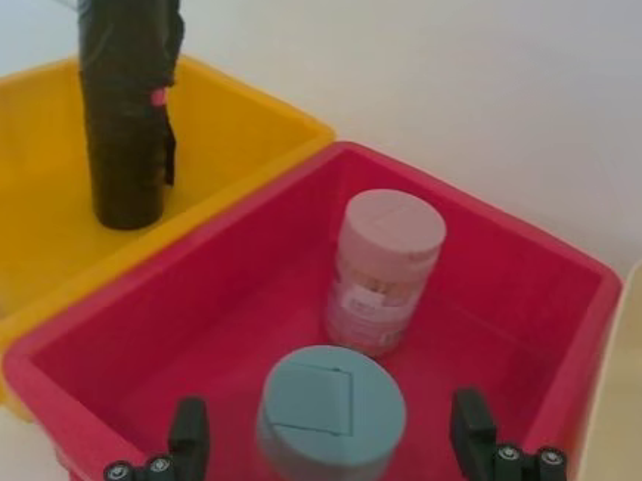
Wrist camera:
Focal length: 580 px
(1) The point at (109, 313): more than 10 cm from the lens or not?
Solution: yes
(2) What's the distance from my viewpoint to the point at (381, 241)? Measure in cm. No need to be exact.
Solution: It's roughly 27 cm from the lens.
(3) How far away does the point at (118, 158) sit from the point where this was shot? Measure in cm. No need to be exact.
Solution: Depth: 34 cm.
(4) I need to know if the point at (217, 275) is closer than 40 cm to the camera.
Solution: yes
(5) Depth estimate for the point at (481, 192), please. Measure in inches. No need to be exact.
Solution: Approximately 17 in.
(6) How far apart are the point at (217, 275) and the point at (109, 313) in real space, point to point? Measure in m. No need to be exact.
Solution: roughly 0.07 m
